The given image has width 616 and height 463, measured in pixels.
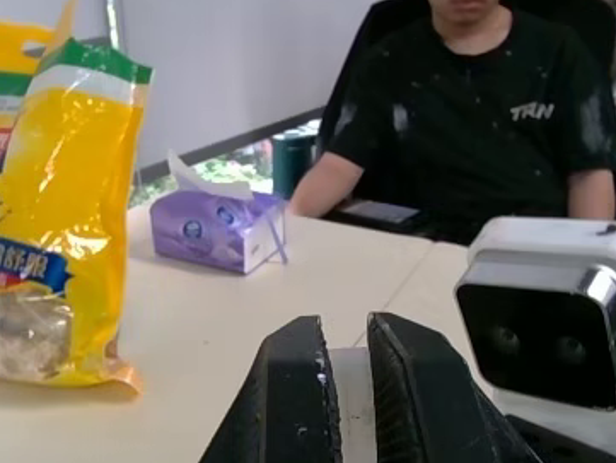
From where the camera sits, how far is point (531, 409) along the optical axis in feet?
0.635

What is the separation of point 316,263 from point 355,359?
1.981 ft

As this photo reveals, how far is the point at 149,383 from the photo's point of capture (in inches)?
19.33

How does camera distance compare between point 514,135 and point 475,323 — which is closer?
point 475,323

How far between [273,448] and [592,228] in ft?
0.448

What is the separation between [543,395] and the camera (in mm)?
183

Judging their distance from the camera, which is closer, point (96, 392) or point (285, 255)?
point (96, 392)

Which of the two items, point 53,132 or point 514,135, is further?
point 514,135

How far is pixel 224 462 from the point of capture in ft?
0.221

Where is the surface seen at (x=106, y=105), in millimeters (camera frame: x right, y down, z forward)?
(-149, -93, 498)

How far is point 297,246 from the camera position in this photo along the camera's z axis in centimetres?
72.9

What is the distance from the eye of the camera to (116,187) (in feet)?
1.604

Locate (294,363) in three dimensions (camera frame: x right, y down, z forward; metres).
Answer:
(-0.002, 0.016, 0.080)

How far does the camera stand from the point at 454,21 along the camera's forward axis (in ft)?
3.671

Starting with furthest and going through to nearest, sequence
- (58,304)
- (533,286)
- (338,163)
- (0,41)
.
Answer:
(338,163)
(0,41)
(58,304)
(533,286)

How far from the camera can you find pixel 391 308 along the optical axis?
0.621 metres

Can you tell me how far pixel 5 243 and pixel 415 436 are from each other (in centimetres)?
45.3

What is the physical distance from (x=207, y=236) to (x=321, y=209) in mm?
405

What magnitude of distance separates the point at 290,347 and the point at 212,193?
1.975 feet

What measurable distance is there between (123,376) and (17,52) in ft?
0.920

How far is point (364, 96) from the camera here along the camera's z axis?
1.194m

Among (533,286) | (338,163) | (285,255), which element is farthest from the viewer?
(338,163)

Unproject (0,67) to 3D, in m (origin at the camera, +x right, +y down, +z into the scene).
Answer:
(-0.249, -0.133, 0.542)
